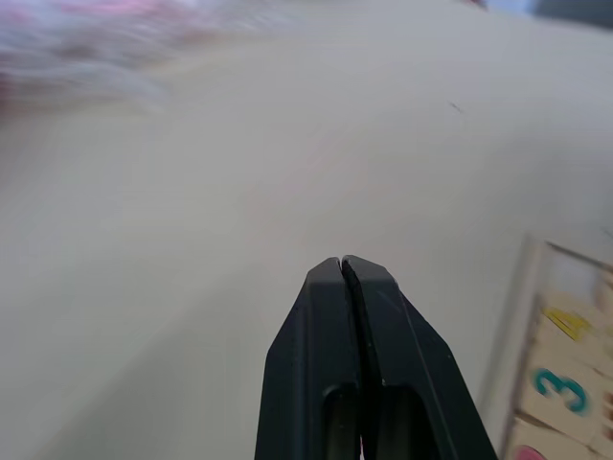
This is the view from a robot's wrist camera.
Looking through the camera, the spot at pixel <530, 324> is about 7.0 in away.
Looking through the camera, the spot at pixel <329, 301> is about 2.8 in away.
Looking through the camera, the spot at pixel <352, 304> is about 2.9 in away.
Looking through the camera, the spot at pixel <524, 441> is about 5.6 in away.
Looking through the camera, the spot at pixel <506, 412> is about 5.9 in away.
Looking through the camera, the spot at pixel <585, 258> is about 8.3 in away.
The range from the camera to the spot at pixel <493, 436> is 5.7 in.
